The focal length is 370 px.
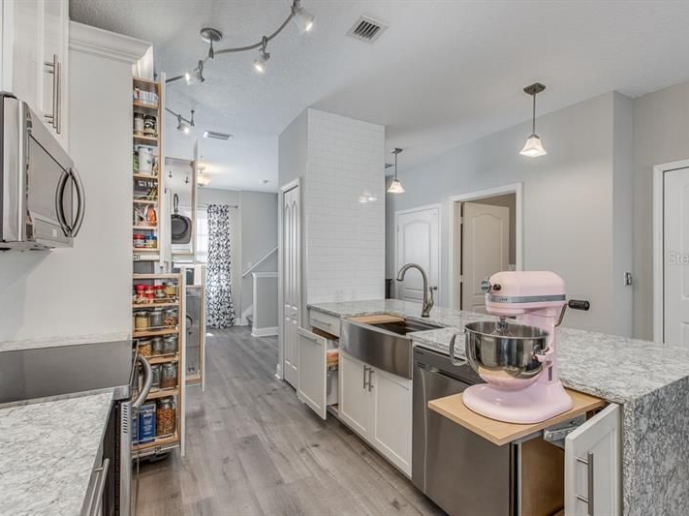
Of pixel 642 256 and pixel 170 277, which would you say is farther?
pixel 642 256

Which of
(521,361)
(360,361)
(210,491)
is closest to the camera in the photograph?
(521,361)

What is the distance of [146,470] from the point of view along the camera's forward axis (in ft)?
7.24

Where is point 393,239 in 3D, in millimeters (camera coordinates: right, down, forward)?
(780, -290, 5735)

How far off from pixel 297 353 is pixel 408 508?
1872mm

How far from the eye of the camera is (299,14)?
1703 millimetres

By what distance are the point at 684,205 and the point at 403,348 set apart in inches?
101

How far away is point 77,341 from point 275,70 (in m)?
2.13

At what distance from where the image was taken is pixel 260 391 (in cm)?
356

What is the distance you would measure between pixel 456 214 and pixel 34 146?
415 cm

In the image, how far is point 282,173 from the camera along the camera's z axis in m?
4.00

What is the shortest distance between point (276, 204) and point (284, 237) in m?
3.81

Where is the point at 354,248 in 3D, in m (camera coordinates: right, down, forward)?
(0.10, -0.10, 3.66)

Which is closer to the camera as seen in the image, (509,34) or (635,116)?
(509,34)

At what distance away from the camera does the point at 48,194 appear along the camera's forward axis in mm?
1208

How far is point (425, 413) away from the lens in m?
1.87

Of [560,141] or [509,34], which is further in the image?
[560,141]

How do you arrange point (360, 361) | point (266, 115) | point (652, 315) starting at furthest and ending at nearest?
point (266, 115), point (652, 315), point (360, 361)

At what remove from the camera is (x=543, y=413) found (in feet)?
3.48

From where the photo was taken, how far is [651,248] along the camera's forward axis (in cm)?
291

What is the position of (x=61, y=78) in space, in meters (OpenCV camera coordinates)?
(-1.22, -0.77, 1.60)

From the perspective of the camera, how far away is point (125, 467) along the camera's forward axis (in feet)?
4.05

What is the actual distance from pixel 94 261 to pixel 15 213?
1103 mm
